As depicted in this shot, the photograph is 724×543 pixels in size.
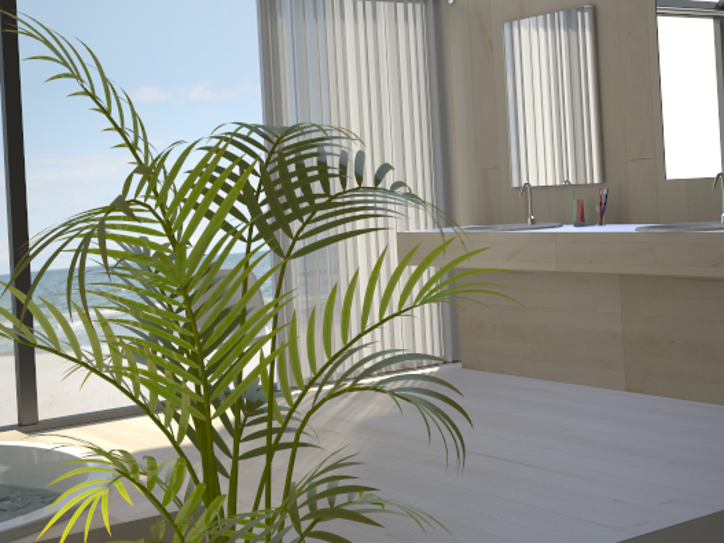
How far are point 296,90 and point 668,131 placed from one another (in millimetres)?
1895

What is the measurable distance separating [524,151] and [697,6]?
4.26 ft

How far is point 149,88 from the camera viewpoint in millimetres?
16132

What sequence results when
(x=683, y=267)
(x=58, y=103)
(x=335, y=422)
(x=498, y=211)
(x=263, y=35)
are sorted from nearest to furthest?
(x=683, y=267) → (x=335, y=422) → (x=263, y=35) → (x=498, y=211) → (x=58, y=103)

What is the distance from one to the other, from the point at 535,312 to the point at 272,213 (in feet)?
14.1

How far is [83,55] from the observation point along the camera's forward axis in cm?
1581

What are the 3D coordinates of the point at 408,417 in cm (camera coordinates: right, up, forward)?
(21, -64, 542)

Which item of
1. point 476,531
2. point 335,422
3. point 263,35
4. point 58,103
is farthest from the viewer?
point 58,103

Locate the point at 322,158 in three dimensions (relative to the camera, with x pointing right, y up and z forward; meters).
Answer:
(-0.07, 0.20, 2.14)

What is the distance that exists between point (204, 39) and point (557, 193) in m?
11.0

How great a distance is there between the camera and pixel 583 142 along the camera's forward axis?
597 cm

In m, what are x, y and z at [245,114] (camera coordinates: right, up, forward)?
(-1.60, 2.15, 16.54)

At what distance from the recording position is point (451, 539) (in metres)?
3.56

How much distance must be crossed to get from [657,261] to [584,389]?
1.06m

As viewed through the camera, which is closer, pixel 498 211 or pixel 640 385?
pixel 640 385

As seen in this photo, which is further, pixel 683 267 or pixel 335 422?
pixel 335 422

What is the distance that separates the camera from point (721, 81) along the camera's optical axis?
5.28 meters

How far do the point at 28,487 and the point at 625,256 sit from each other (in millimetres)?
2550

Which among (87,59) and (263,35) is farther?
(87,59)

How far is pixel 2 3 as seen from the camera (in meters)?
5.41

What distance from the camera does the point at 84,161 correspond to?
52.1 ft

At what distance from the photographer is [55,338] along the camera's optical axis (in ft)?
6.04

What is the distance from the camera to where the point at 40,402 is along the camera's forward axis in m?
15.8
